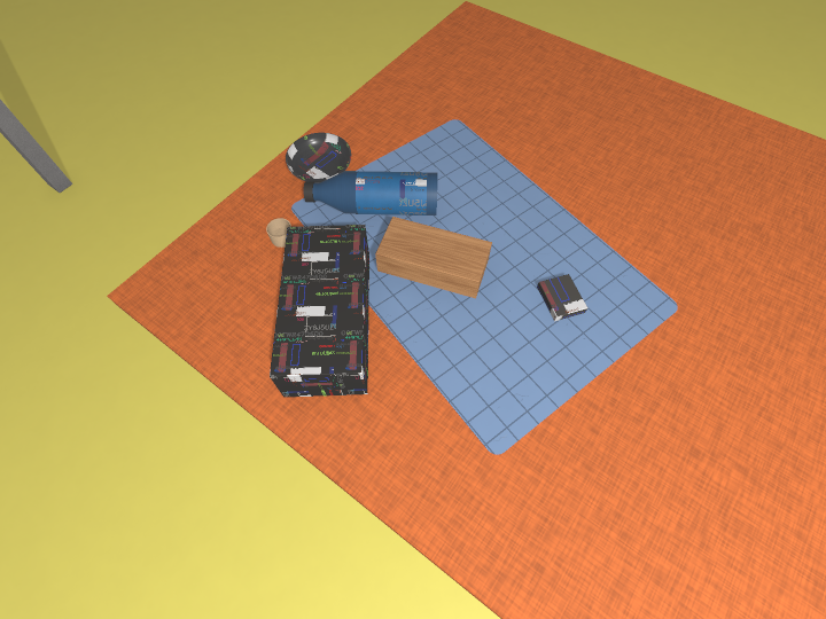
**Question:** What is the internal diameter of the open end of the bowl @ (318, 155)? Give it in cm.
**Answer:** 10.1

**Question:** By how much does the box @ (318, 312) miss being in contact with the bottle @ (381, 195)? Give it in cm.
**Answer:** 5.9

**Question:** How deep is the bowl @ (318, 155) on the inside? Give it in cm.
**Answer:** 2.3

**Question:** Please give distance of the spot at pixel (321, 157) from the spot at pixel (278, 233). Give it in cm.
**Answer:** 16.2

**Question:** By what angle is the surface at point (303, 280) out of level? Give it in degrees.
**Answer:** 0

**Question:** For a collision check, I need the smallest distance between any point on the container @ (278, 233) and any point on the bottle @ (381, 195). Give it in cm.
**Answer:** 4.0

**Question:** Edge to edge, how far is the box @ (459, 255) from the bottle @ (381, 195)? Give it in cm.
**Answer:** 2.2

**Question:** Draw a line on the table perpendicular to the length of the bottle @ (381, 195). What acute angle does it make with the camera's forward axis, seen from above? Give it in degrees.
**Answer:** 2

